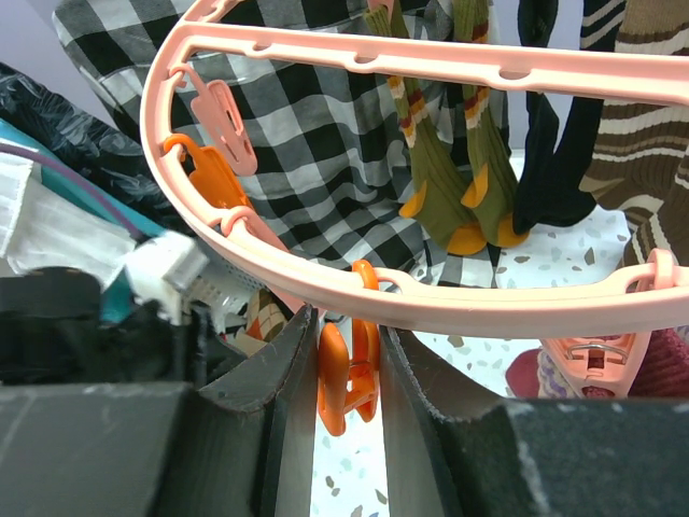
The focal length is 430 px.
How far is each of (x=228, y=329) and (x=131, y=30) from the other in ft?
1.207

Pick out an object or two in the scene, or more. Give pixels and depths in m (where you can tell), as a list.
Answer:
- hanger (431,65)
- orange peg (345,393): 0.136 m

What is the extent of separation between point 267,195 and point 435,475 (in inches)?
20.46

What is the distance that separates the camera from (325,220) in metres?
0.624

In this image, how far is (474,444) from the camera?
0.045m

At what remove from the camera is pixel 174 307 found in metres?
0.233

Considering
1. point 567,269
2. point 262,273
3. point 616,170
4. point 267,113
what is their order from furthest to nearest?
point 567,269 → point 267,113 → point 616,170 → point 262,273

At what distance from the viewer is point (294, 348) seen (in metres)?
0.101

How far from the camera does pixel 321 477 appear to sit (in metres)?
0.482

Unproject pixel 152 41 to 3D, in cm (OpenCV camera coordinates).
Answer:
(-19.7, -21.9, 41.0)

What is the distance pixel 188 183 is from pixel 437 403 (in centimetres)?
12.9

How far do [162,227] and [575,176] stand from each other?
0.439 metres

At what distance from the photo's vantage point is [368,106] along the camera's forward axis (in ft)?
1.469

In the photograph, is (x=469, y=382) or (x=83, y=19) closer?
(x=469, y=382)

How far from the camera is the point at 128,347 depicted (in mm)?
227

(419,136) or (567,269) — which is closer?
(419,136)

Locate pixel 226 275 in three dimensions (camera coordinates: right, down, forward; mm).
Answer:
(-189, 15, 633)

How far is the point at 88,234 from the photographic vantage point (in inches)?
15.78
